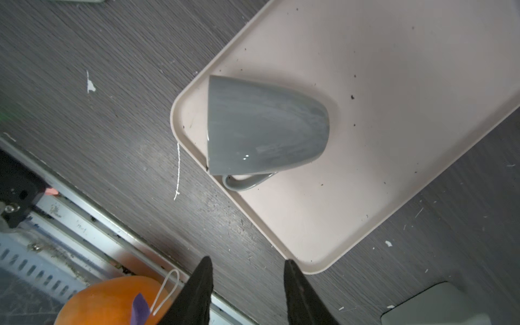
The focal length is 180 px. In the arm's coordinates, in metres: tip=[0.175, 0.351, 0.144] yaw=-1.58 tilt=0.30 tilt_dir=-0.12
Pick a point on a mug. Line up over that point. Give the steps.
Mug: pixel (268, 124)
Going straight down, the gripper lands at: (243, 192)
Offset right in the picture: about 0.019 m
Offset up in the picture: about 0.070 m
Picture right, in the arm's axes = (cos(yaw), sin(yaw)) = (cos(-1.58), sin(-1.58)) = (-0.009, -1.000)
Picture up, in the arm's axes = (-sin(yaw), cos(yaw)) = (1.000, -0.009)
Move = offset right * picture right + offset up * picture up = 0.019 * (-0.009, -1.000) + 0.070 * (1.000, -0.009) = (0.070, -0.020) m
New position = tip + move = (0.175, 0.351) + (0.070, -0.020) = (0.245, 0.331) m
Distance to move = sqrt(0.070^2 + (-0.020)^2) = 0.073 m
Lined up already (within 0.02 m)? 0.073 >= 0.02, so no
